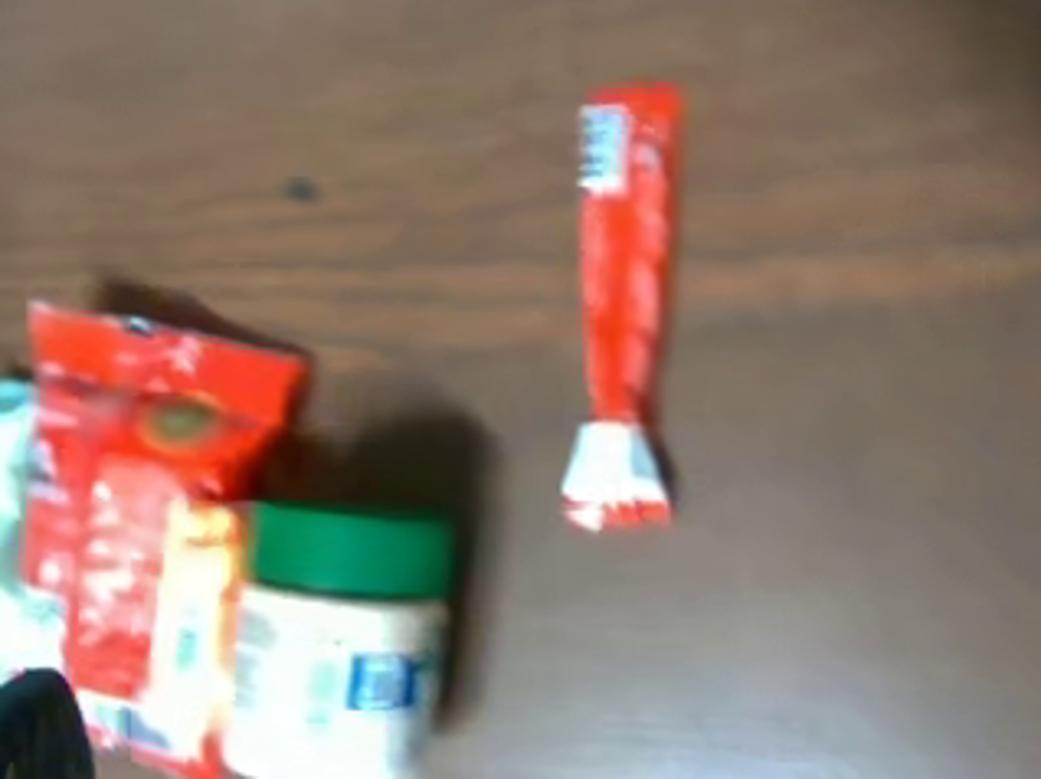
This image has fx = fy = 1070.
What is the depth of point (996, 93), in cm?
33.9
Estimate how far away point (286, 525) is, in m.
0.325
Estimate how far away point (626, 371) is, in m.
0.361
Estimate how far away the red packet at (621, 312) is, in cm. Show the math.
Actual span ≈ 15.5 cm
Edge pixels: (616, 529), (627, 87)
Apparent span = √((627 - 616)² + (529 - 87)²) = 442 px
Distance = focal length × actual span / apparent span = 1070 × 15.5 / 442 = 37.5 cm
